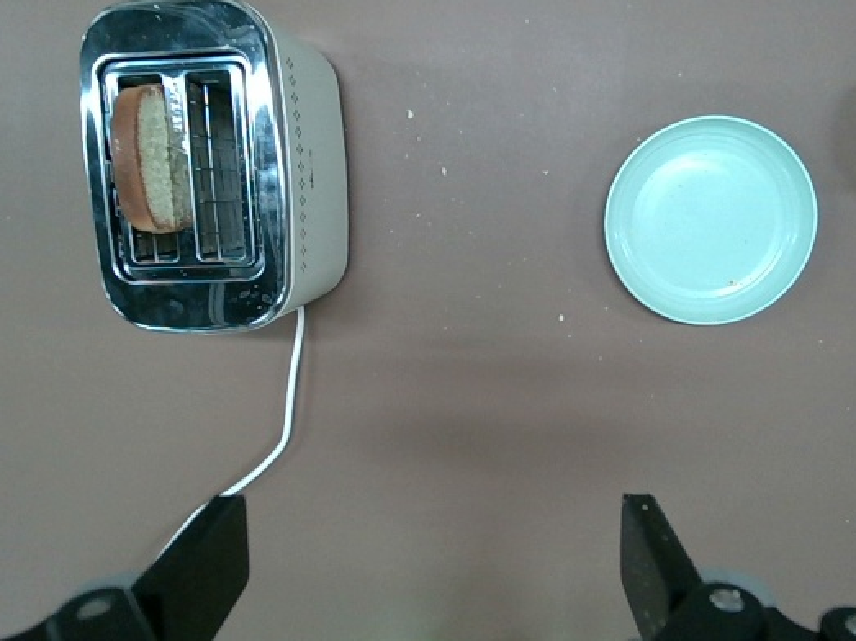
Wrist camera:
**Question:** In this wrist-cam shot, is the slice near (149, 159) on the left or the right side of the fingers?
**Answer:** Left.

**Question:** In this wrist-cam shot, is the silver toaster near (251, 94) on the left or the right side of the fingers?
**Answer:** Left.

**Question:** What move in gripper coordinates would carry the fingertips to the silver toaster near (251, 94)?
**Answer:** Left 15.2 cm; up 16.1 cm; forward 30.3 cm.

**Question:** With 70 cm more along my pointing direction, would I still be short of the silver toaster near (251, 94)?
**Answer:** No.

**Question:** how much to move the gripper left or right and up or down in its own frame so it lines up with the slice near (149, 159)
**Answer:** Left 21.3 cm; up 11.3 cm.

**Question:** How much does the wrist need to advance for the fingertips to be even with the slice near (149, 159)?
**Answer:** 27.6 cm.

